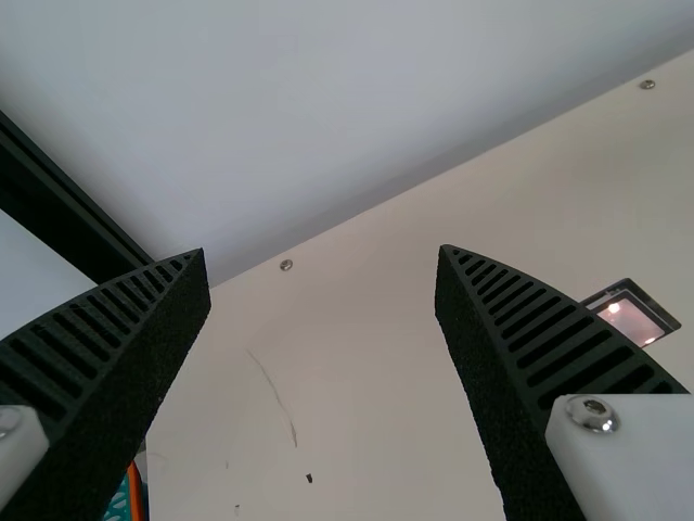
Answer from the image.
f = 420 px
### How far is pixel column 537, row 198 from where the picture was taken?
Around 41.3 centimeters.

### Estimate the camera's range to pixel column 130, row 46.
Around 33.3 centimeters.

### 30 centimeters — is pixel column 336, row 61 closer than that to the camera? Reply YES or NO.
NO.

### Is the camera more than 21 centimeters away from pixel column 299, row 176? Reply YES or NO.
YES.

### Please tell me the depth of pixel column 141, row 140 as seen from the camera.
Around 38.2 centimeters.

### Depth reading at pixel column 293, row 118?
Around 42.0 centimeters.

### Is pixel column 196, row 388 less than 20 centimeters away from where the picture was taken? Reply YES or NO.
NO.

